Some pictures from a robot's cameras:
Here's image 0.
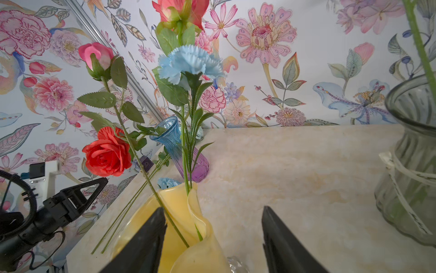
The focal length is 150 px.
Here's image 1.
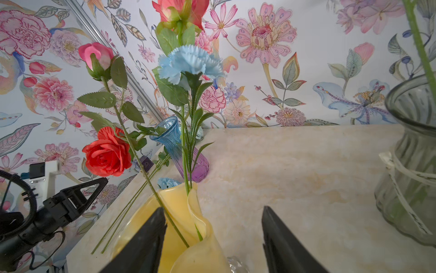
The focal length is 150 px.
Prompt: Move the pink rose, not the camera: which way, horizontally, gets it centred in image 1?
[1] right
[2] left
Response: 1

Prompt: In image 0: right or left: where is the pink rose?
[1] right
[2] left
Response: 2

